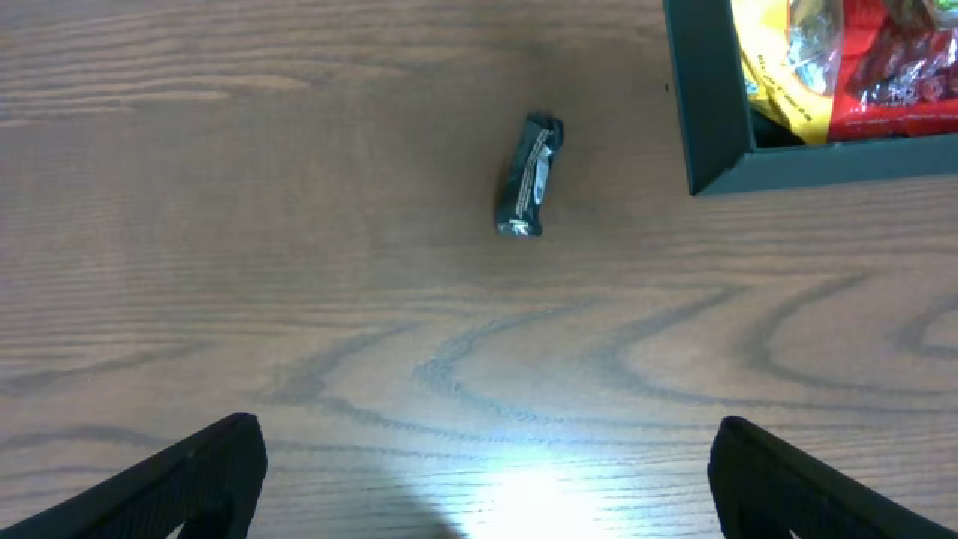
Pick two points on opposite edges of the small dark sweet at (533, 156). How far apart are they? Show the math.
Real span ≈ 8.3 cm
Edges: (515, 234), (543, 114)
Apparent span = sqrt((543 - 515)^2 + (234 - 114)^2) = 123 px
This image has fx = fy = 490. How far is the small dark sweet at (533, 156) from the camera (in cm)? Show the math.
Distance = focal length * real span / apparent span = 490 * 8.3 / 123 = 33.1 cm
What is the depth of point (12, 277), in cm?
35.0
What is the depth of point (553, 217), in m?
0.331
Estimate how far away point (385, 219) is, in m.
0.338
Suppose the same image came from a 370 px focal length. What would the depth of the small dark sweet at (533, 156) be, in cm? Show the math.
Distance = focal length * real span / apparent span = 370 * 8.3 / 123 = 25.0 cm
